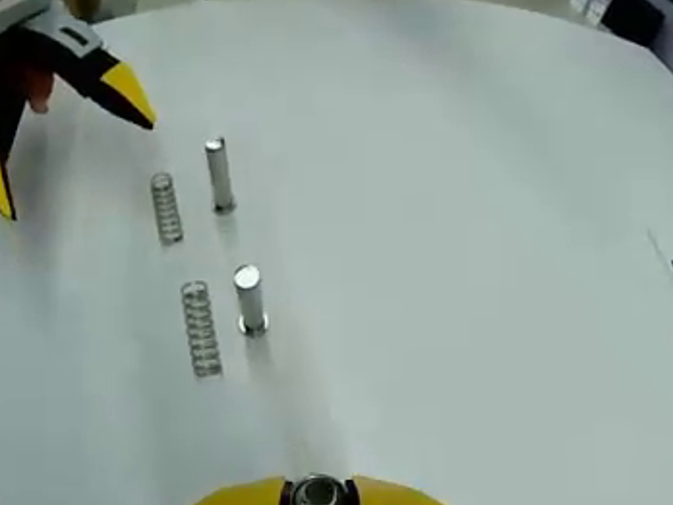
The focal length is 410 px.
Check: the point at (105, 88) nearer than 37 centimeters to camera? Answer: Yes.
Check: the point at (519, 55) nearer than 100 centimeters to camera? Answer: Yes.
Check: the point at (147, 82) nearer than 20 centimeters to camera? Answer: No.
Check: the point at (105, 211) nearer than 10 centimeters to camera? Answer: No.
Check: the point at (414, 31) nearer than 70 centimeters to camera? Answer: Yes.
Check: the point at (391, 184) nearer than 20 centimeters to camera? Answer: No.
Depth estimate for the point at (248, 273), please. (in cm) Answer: 17.8
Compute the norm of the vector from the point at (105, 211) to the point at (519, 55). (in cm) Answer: 51.5
